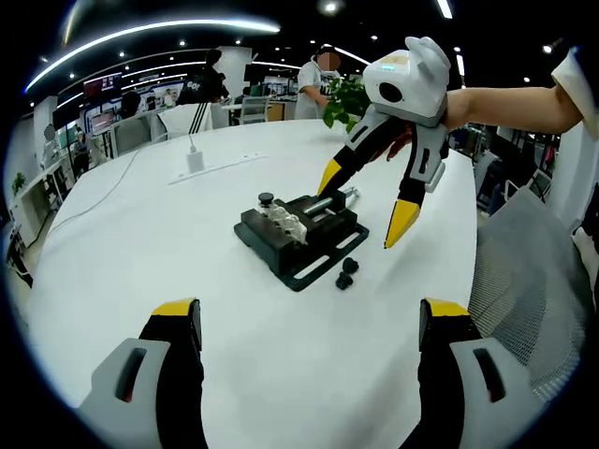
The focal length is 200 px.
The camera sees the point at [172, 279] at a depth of 19.0 centimeters.
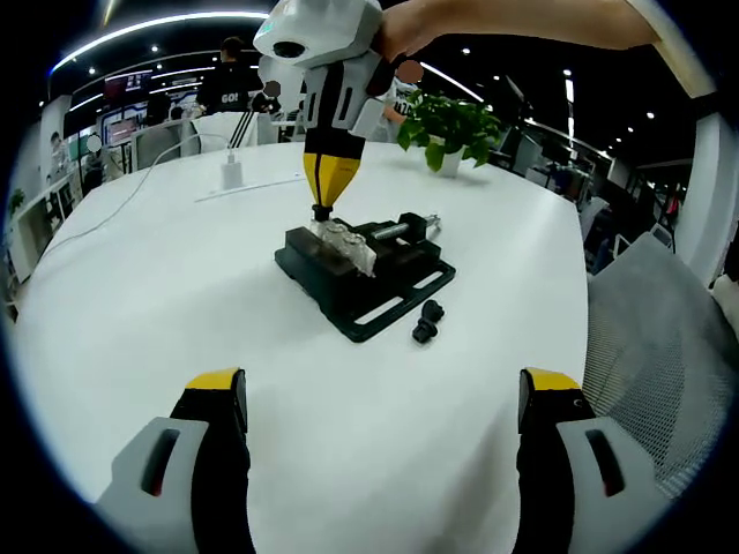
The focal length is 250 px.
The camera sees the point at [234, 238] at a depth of 26.9 centimeters.
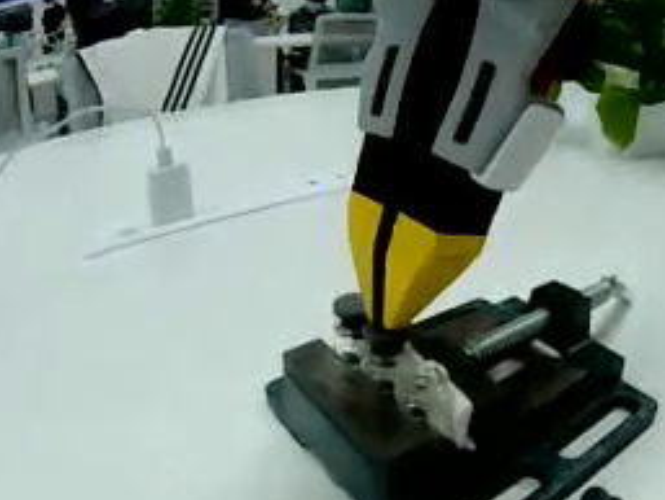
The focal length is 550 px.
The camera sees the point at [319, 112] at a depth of 97.5 centimeters.
